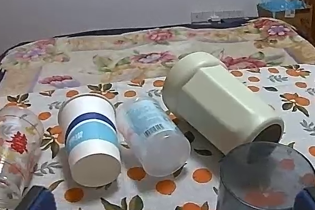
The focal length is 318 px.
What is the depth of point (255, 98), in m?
0.333
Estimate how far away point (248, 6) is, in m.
2.387
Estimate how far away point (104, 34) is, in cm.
148.5
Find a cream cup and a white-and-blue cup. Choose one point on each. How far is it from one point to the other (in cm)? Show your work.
Cream cup: at (223, 108), depth ≈ 32.6 cm
White-and-blue cup: at (89, 139), depth ≈ 30.2 cm
Difference across the image ≈ 13.6 cm
Depth difference = 32.6 - 30.2 = 2.4 cm
Distance = √(difference across the image² + depth difference²) = √(13.6² + 2.4²) = 13.8 cm
